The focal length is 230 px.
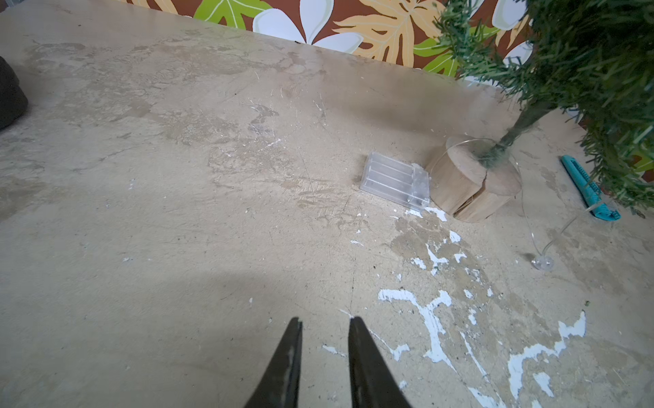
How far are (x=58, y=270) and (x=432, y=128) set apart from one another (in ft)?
1.52

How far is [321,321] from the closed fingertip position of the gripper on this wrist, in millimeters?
88

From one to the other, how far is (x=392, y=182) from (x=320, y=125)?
0.427 ft

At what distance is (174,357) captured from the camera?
0.14 m

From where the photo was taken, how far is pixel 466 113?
45.6 cm

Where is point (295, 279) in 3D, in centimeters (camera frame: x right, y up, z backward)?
(-2.5, -6.1, -18.9)

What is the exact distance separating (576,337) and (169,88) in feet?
1.69

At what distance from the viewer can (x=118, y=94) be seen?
26.6 centimetres

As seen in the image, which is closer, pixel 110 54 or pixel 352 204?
pixel 352 204

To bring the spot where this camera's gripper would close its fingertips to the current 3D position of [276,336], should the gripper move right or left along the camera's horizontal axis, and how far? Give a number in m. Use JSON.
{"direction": "left", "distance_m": 0.035}

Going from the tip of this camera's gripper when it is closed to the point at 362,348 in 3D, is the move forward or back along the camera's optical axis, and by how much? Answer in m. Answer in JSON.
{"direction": "back", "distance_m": 0.020}

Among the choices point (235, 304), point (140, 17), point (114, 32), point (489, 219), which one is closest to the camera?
point (235, 304)

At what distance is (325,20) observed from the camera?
1.527 feet

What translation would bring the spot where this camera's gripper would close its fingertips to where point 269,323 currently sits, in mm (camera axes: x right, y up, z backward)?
(-41, -33, -72)

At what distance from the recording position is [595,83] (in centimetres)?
16.5

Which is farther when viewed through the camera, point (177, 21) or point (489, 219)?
point (177, 21)

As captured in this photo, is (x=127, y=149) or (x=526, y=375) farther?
(x=127, y=149)

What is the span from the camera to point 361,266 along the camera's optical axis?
0.21 m

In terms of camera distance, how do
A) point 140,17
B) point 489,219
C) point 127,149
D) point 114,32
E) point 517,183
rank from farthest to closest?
point 140,17, point 114,32, point 489,219, point 517,183, point 127,149

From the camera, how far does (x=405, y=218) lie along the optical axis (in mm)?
258

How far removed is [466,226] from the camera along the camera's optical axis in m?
0.27

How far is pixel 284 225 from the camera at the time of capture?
21.6cm

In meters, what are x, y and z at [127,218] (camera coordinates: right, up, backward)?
(-0.162, -0.013, -0.187)

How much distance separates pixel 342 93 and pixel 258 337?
35.4 cm

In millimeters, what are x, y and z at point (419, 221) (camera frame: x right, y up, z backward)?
(106, -21, -259)

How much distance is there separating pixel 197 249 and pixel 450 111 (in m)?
0.48

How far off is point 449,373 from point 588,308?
0.646 ft
